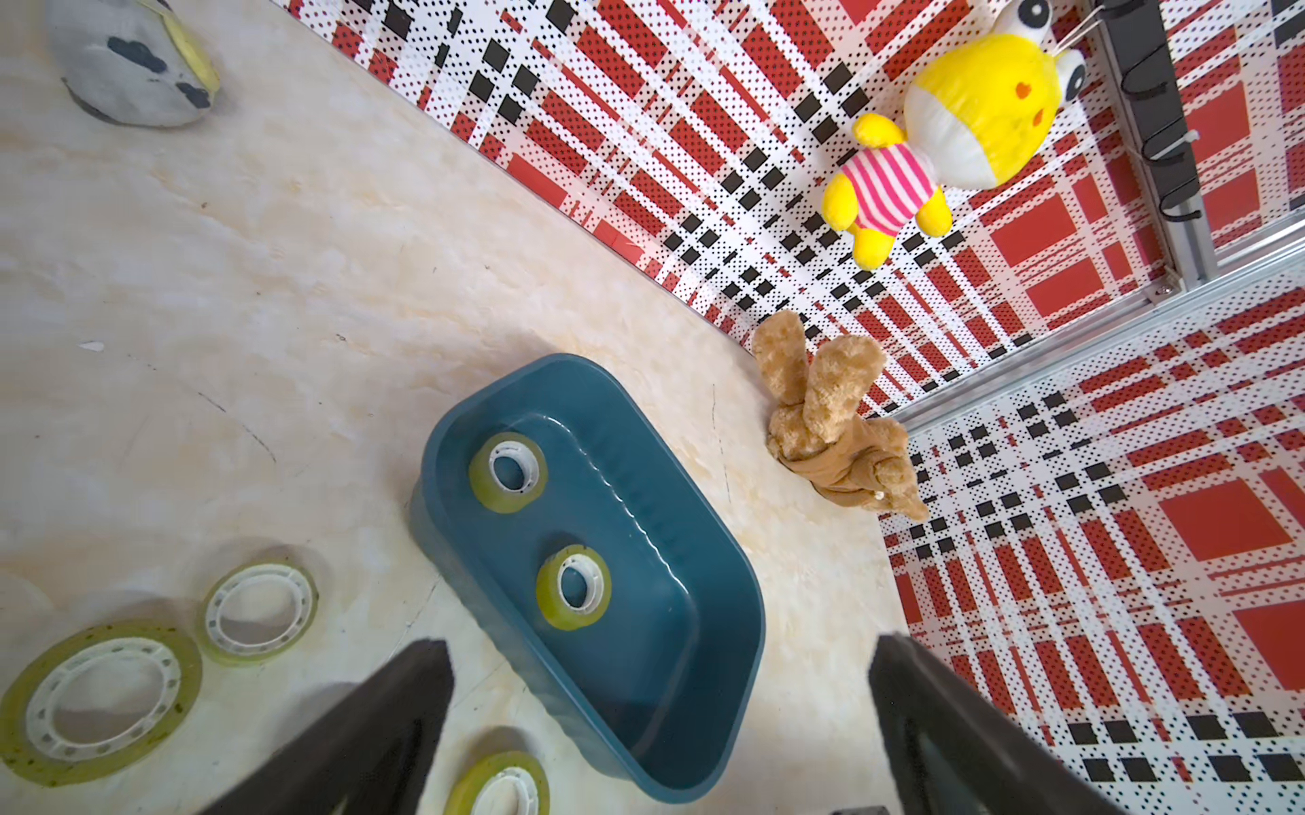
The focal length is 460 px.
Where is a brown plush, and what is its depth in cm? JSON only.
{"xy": [849, 454], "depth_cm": 54.4}
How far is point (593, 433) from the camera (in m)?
0.368
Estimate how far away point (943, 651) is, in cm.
65.5
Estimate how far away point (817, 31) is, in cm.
41.6
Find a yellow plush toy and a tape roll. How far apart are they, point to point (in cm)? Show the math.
Yellow plush toy: at (981, 106), depth ~ 36.1 cm
Tape roll: at (505, 499), depth ~ 29.9 cm
Difference in the image plane ~ 45.1 cm
Depth difference = 36.1 - 29.9 = 6.2 cm
Straight-line distance = sqrt(difference in the image plane**2 + depth difference**2) = sqrt(45.1**2 + 6.2**2) = 45.5 cm
